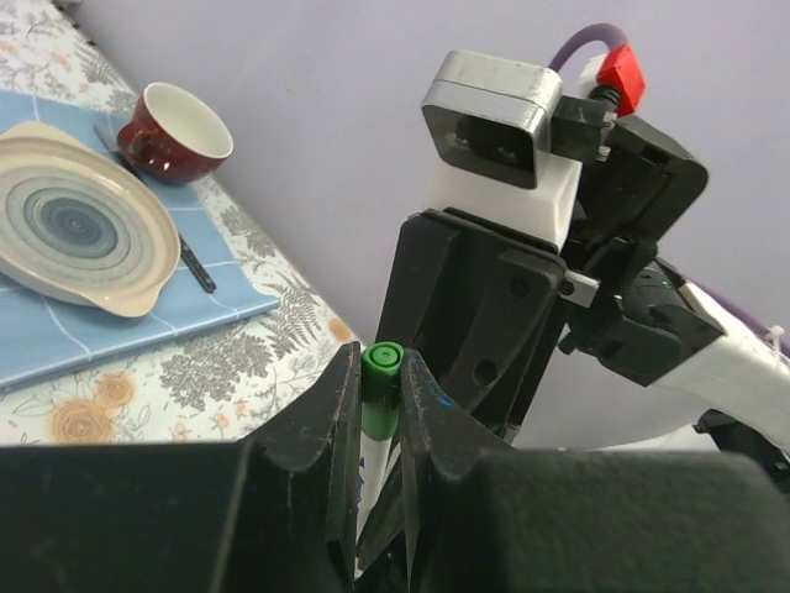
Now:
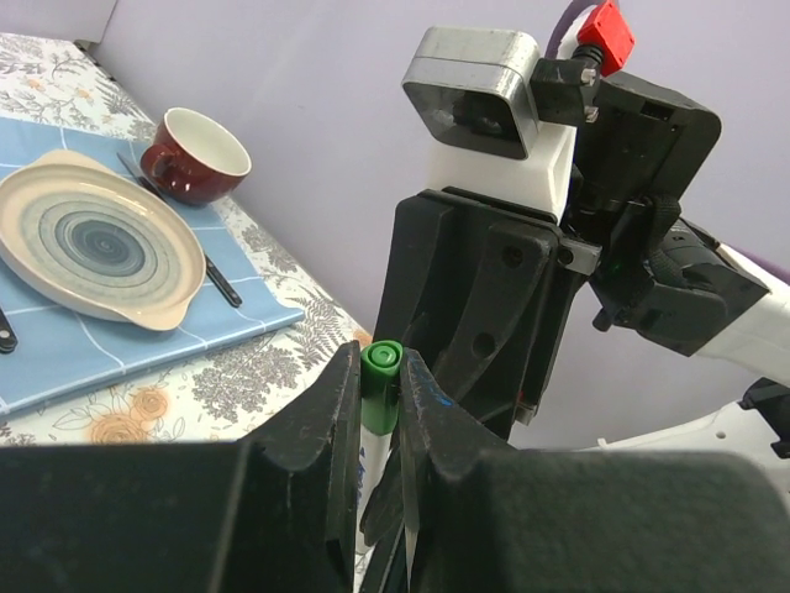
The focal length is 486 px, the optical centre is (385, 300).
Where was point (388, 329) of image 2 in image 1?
moved
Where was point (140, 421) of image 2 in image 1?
[104, 409]
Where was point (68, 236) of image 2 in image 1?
[37, 214]
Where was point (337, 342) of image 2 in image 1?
[312, 332]
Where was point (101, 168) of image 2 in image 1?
[75, 143]
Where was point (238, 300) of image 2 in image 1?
[213, 286]
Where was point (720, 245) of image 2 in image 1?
[685, 283]
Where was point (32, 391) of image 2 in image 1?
out of view
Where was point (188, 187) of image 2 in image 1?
[166, 166]
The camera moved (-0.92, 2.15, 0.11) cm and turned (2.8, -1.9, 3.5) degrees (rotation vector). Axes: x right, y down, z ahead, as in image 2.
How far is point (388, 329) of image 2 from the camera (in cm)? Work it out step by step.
Same point in image 1: it moved, so can't triangulate
Depth by eye ≈ 19.3 cm
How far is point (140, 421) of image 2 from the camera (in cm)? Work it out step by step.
Same point in image 1: (104, 409)
Lens distortion: small
With the camera's turn undone = (104, 409) rotated by (-2.8, 1.9, -3.5) degrees = (129, 448)
Disparity in y = 448 - 421 = 27 px
Pixels from centre = 448 - 300 = 148 px
Depth = (focal length · move down - pixels from centre · move ahead) / disparity = (486 · 2.15 - 148 · 0.11) / 27 = (1044.9 - 16.28) / 27 = 1028.62 / 27 = 38.1 cm
